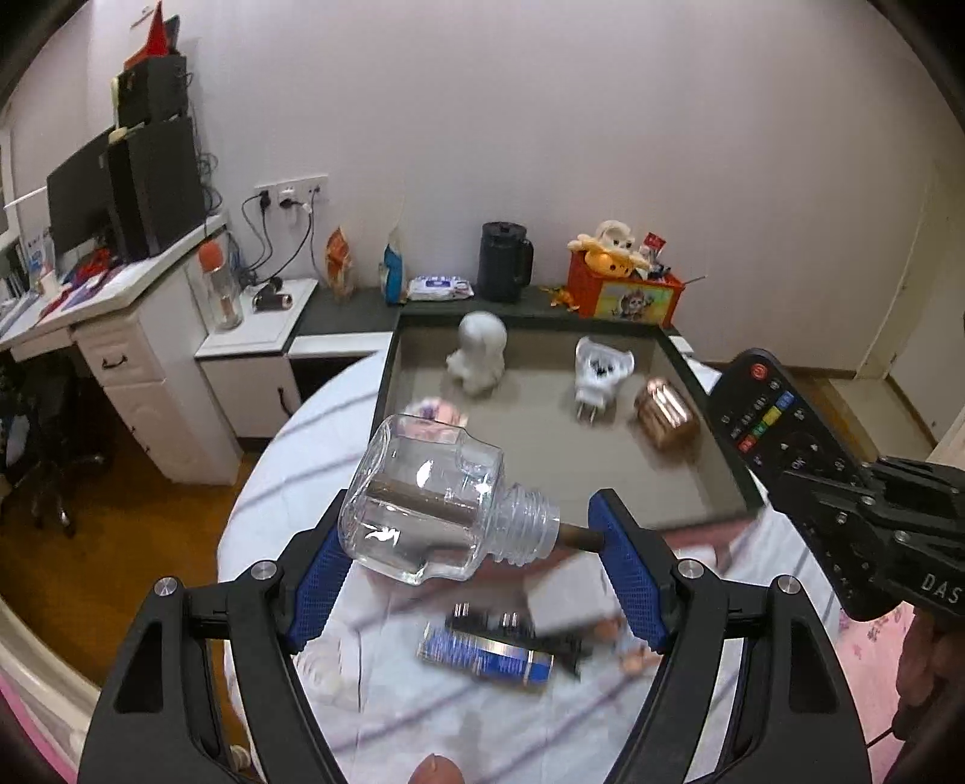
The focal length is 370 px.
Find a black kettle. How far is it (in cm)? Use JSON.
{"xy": [504, 249], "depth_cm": 99.0}
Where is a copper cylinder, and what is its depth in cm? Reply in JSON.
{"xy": [664, 415], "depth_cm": 29.5}
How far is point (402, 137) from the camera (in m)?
0.86
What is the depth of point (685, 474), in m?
0.29
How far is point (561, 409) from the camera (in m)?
0.34
